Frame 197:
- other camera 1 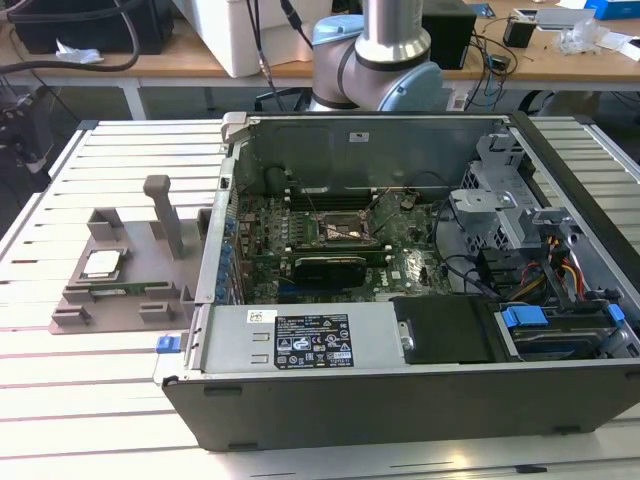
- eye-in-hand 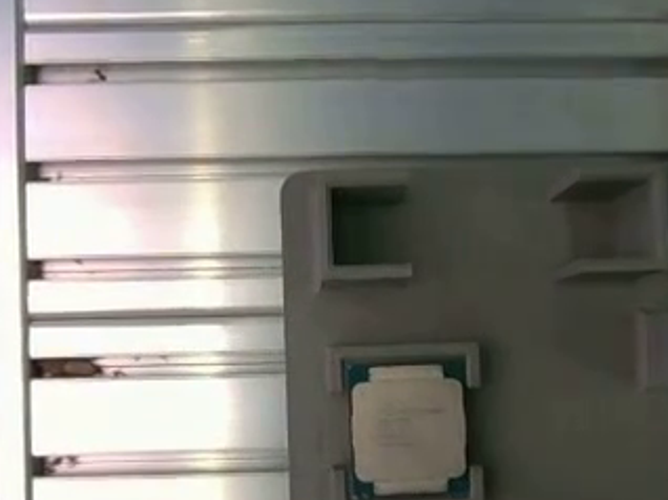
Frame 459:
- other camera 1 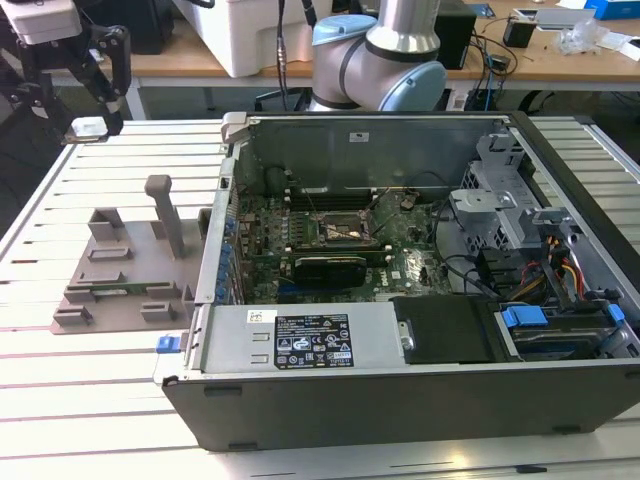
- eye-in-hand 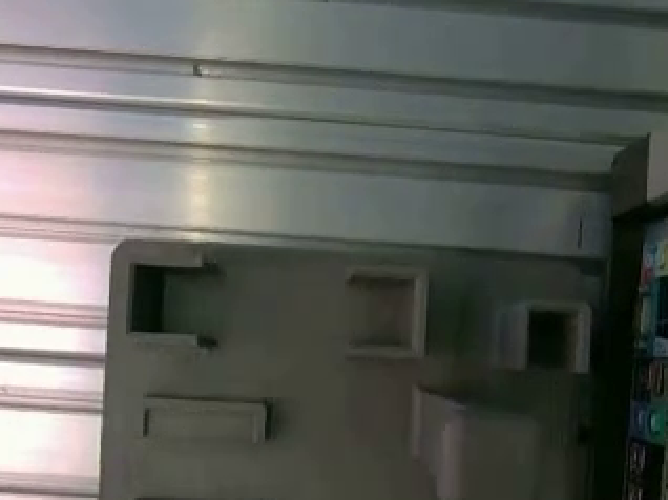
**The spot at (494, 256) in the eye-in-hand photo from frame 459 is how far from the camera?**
0.391 m

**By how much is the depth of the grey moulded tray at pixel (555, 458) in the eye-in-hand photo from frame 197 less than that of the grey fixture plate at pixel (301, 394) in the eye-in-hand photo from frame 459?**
0.050 m

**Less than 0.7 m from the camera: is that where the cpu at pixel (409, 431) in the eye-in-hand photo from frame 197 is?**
yes

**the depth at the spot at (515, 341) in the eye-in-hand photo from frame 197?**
0.330 m

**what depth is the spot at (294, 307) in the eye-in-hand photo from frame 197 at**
0.330 m

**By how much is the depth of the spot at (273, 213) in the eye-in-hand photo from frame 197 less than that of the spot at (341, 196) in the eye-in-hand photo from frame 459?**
0.052 m

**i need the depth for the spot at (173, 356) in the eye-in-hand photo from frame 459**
0.376 m

